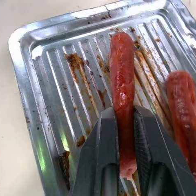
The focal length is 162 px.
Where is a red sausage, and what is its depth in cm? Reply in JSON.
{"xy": [122, 73], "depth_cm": 9.7}
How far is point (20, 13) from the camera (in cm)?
14.5
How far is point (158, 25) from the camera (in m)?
0.15
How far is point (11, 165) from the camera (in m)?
0.11
